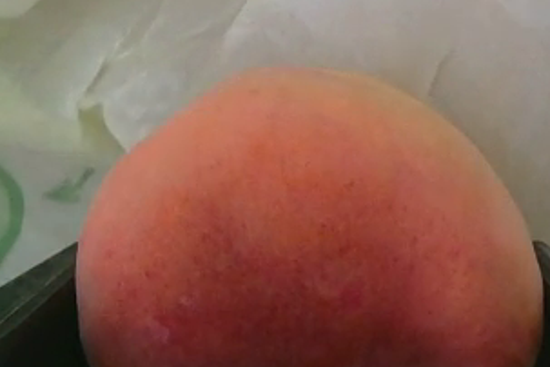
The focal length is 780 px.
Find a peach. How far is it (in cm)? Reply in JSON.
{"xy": [307, 278], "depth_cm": 10.7}
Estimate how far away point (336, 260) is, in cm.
10.8
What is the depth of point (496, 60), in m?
0.173
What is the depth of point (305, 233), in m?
0.108
